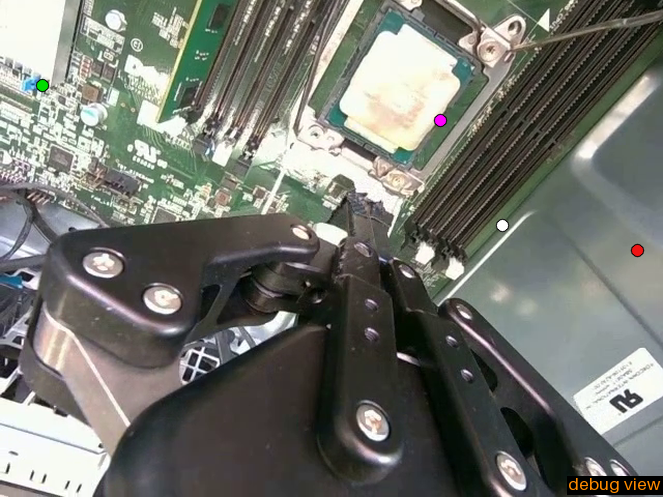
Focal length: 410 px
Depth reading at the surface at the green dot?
18.9 centimetres

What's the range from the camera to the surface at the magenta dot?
19.4 centimetres

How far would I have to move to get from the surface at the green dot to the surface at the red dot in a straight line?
26.2 centimetres

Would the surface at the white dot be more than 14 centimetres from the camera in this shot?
yes

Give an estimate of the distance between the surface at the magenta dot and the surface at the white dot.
7.0 centimetres

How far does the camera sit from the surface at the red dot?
15.1 centimetres

